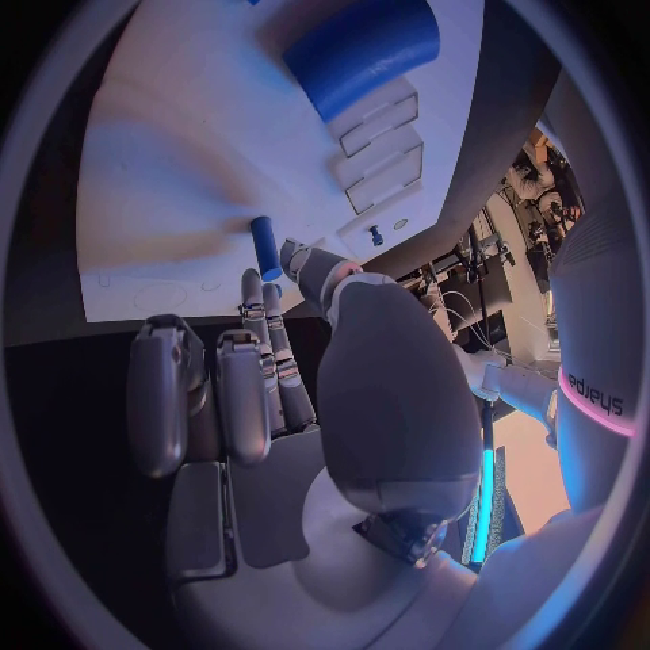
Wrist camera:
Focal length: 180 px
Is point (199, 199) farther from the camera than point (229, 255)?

Nope

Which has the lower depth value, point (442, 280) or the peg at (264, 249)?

Pretty sure it's the peg at (264, 249).

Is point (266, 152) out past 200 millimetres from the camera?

Nope

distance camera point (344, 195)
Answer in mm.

154 millimetres.

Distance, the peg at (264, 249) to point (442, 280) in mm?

I'd say 1535 millimetres.

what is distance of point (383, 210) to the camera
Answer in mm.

184 millimetres.

